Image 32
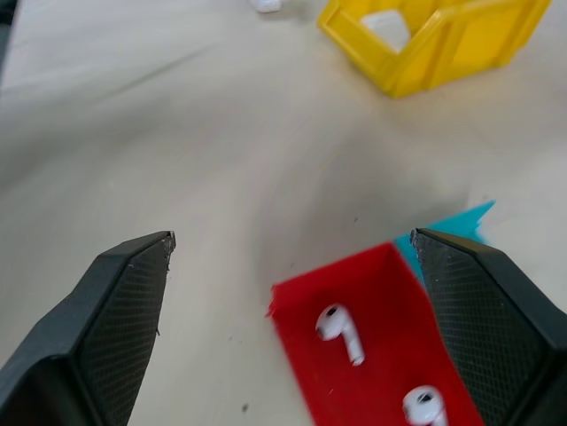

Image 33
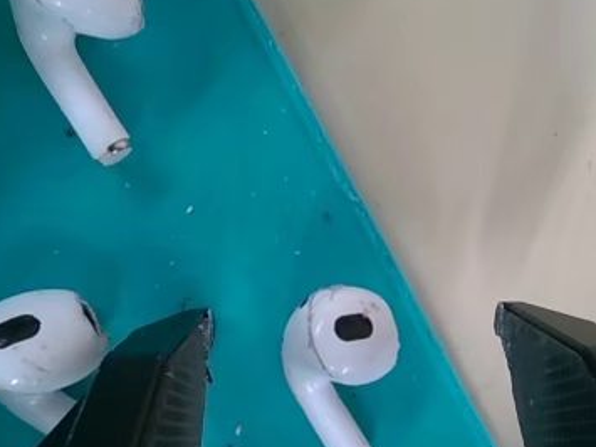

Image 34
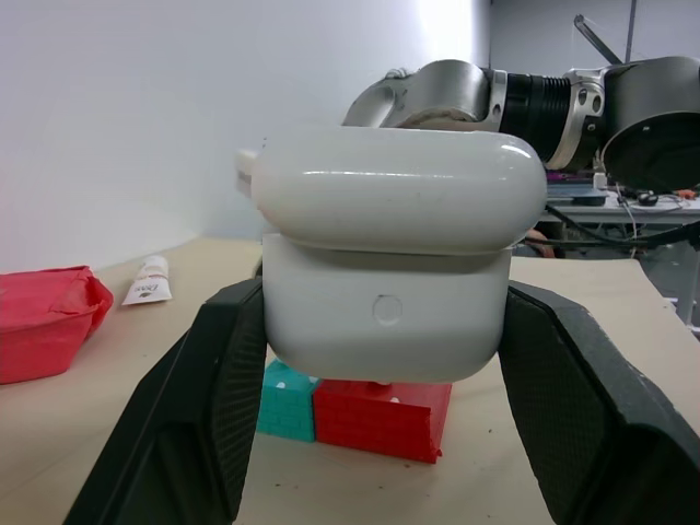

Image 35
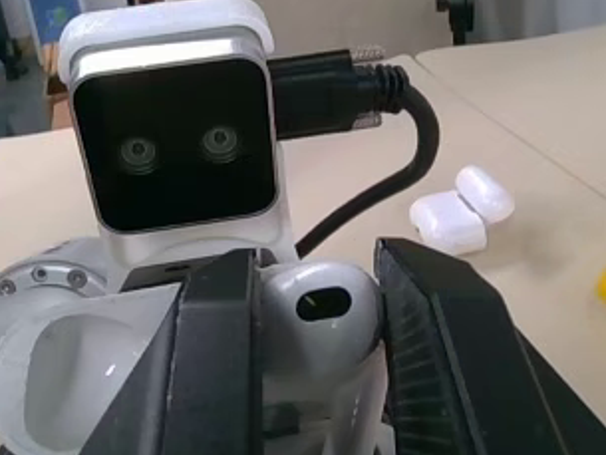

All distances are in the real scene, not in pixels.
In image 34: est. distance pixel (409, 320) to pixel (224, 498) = 4.4 cm
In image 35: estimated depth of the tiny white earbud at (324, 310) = 9.5 cm
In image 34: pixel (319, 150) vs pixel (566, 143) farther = pixel (566, 143)
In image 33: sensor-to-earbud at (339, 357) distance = 11.0 cm
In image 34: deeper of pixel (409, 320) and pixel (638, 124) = pixel (638, 124)
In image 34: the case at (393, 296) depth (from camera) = 8.4 cm
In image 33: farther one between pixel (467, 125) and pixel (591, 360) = pixel (467, 125)
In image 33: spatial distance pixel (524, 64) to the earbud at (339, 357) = 7.6 cm
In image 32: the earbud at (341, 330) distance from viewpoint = 19.4 cm
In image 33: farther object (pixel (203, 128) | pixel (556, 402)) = pixel (203, 128)
